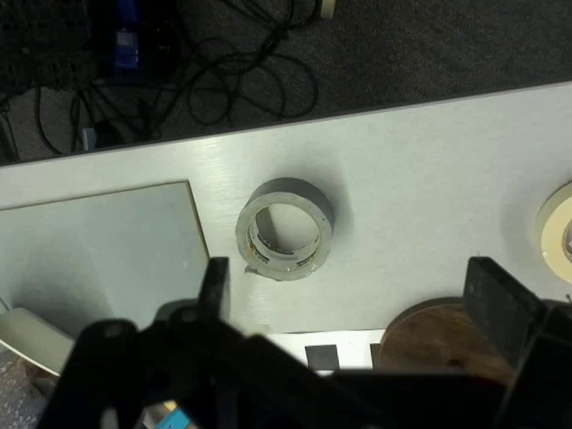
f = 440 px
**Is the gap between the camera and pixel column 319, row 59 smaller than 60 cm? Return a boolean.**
False

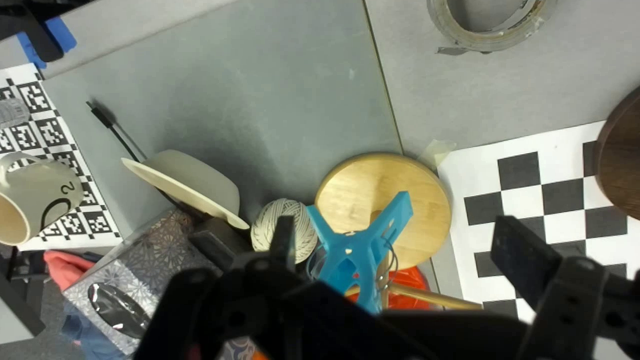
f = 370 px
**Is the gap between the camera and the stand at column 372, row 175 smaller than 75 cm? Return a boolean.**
True

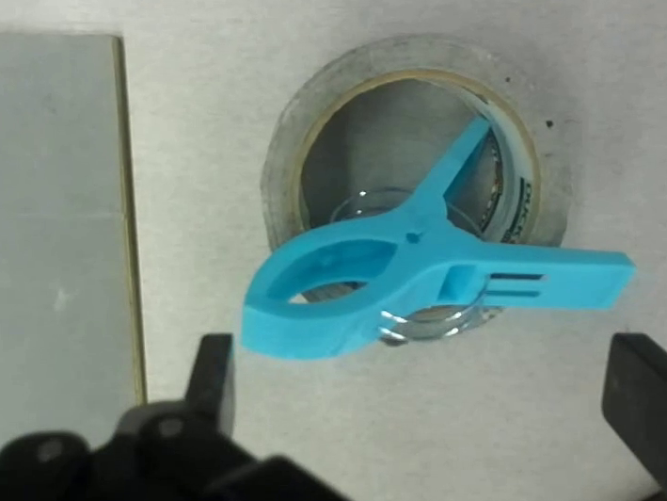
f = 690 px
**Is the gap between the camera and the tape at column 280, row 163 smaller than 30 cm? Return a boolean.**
True

